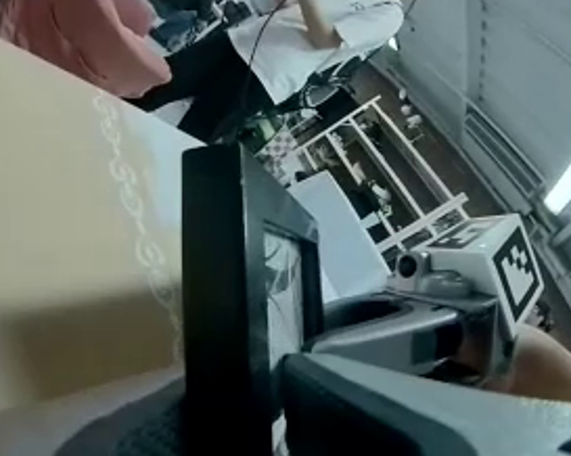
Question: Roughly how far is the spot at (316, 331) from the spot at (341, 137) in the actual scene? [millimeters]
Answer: about 4905 mm

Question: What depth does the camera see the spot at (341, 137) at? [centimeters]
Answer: about 477.7 cm

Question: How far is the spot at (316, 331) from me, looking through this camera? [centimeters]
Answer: about 17.6 cm

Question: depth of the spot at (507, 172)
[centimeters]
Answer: about 346.0 cm

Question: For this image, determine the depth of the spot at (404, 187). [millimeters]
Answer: about 4205 mm

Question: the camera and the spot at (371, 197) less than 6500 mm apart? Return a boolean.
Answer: true

